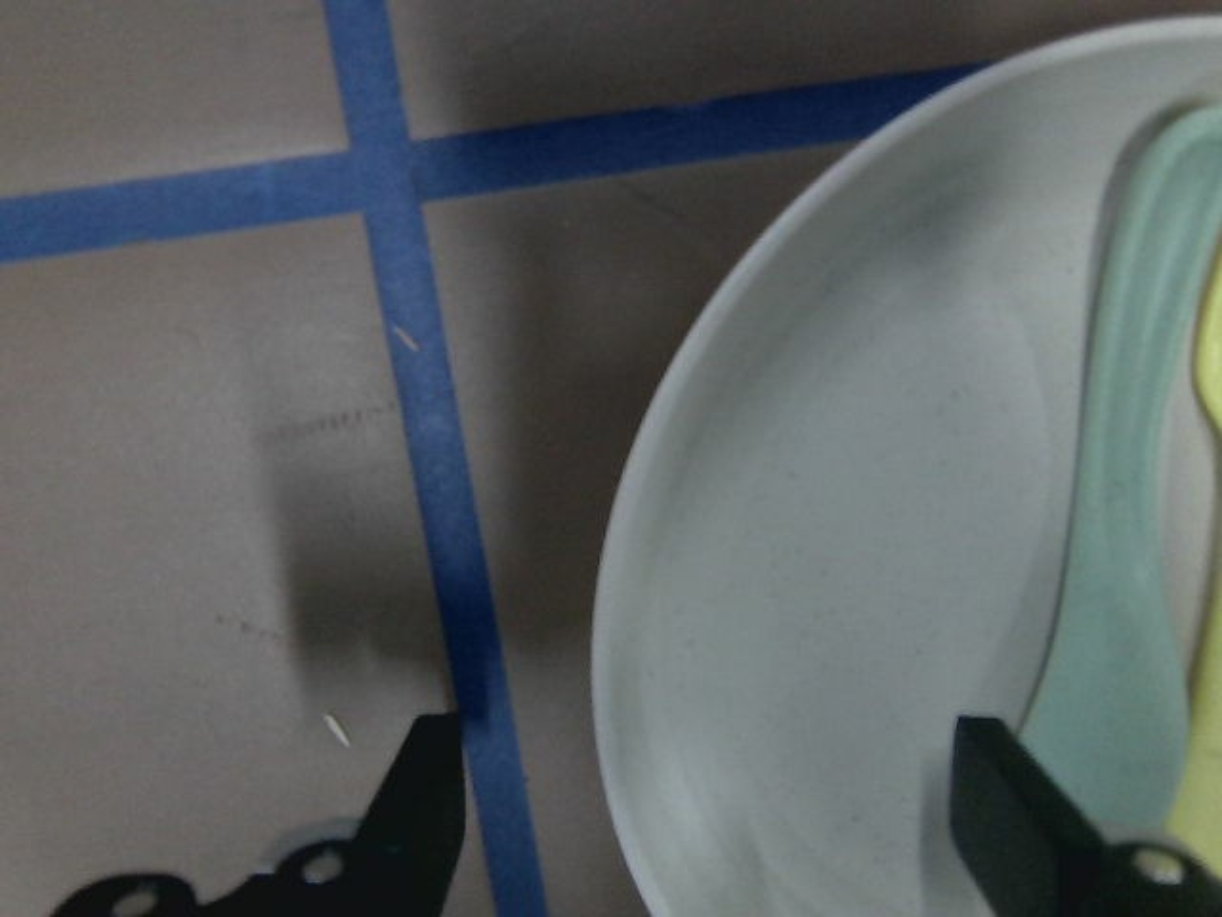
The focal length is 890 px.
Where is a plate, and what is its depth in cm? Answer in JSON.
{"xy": [833, 554], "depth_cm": 17.4}
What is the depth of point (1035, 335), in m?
0.17
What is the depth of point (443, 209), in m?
0.15
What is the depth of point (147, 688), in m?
0.16
